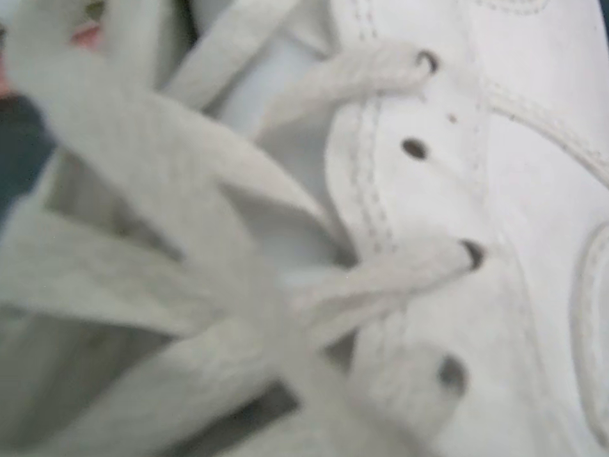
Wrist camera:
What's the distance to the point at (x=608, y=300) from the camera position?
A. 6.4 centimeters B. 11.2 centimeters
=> A
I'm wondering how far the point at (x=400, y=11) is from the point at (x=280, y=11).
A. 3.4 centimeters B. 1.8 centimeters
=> B
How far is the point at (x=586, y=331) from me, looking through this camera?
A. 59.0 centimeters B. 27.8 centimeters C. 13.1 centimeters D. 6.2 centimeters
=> D
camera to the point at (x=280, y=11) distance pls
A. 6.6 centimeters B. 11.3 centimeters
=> A
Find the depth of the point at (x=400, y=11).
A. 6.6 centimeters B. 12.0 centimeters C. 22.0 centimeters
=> A
